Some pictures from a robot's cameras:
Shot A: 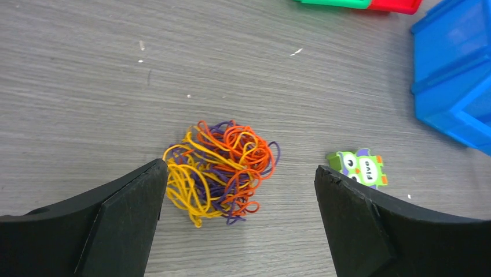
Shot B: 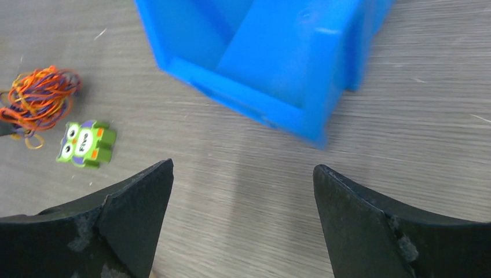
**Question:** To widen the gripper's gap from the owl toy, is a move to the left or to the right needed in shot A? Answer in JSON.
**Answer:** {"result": "left"}

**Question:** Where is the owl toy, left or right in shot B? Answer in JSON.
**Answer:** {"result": "left"}

